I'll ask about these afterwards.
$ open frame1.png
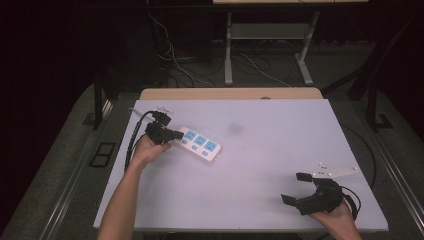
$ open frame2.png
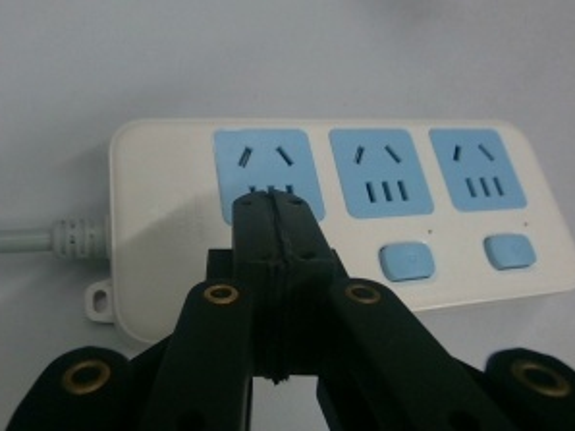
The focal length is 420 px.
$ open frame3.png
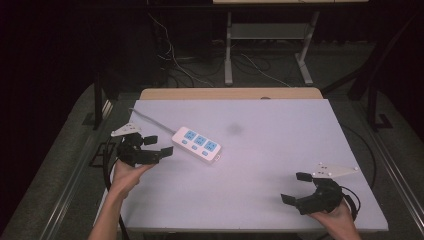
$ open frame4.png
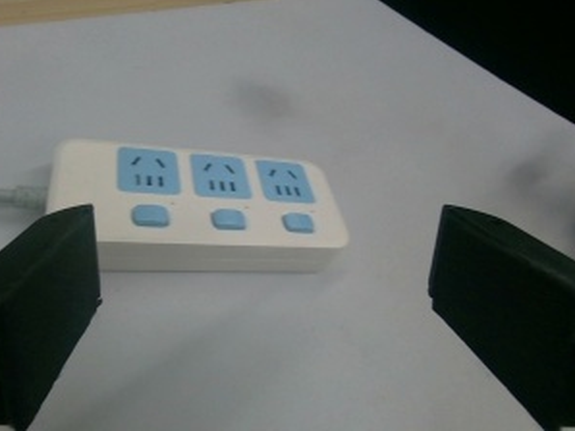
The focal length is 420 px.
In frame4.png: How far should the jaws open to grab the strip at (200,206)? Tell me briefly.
Around 73 mm, I'd say.
